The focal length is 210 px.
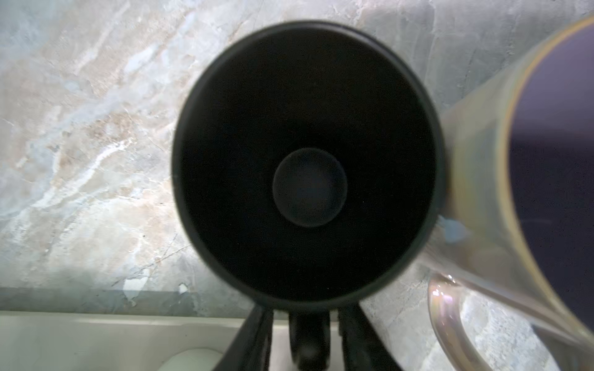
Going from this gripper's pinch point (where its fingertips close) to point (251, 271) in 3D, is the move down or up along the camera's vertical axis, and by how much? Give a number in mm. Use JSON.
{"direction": "up", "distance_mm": 21}

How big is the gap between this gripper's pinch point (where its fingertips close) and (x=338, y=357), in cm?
8.9

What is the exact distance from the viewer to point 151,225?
0.168m

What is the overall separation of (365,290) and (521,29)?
0.254 metres

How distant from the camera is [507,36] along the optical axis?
0.178 metres

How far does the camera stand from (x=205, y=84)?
7.1 cm

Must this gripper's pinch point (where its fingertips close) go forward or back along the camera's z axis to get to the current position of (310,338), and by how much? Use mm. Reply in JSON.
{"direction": "back", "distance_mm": 22}

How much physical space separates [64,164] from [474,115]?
27.9cm

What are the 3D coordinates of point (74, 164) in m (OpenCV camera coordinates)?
(-0.196, -0.014, 0.176)

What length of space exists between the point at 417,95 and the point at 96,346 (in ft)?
0.830

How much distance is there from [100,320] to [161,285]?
43 millimetres

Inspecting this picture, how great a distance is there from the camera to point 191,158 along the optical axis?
7.2cm

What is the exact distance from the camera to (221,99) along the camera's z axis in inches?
3.11

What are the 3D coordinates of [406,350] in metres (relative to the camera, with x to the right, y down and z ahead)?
(0.073, 0.114, 0.151)

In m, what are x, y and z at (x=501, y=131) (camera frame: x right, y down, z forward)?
(0.048, -0.012, 0.051)

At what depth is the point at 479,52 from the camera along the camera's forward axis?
17.7cm

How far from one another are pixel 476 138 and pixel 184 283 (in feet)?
0.639

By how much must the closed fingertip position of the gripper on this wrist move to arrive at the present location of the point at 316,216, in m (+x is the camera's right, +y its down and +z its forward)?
(0.010, -0.026, 0.065)

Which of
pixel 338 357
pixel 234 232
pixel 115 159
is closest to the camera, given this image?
pixel 234 232

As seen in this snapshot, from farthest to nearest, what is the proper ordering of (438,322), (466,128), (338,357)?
1. (338,357)
2. (438,322)
3. (466,128)

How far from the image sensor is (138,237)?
167 millimetres

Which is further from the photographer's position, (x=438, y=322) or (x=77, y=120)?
(x=77, y=120)

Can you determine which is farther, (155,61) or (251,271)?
(155,61)

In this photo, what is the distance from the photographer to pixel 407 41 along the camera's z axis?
18.0 centimetres

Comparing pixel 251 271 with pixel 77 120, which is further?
pixel 77 120

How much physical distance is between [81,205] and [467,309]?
312 millimetres

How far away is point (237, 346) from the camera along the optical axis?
63mm
